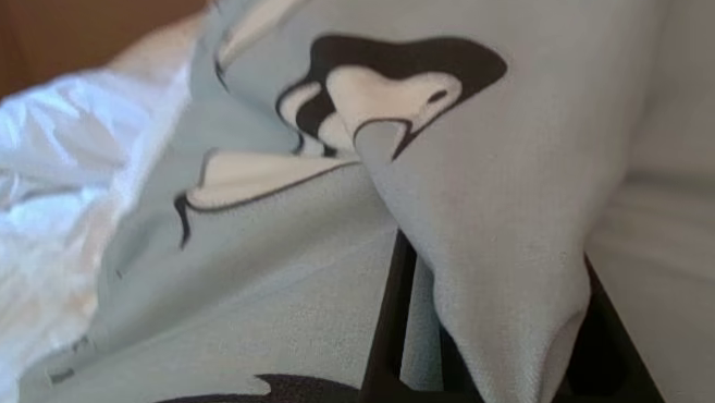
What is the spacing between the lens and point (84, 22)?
2470 millimetres

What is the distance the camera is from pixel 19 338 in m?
0.859

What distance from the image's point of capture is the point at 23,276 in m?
0.976

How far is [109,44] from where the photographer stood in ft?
8.200

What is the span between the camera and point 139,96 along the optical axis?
114.9 centimetres

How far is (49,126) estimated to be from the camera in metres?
1.136
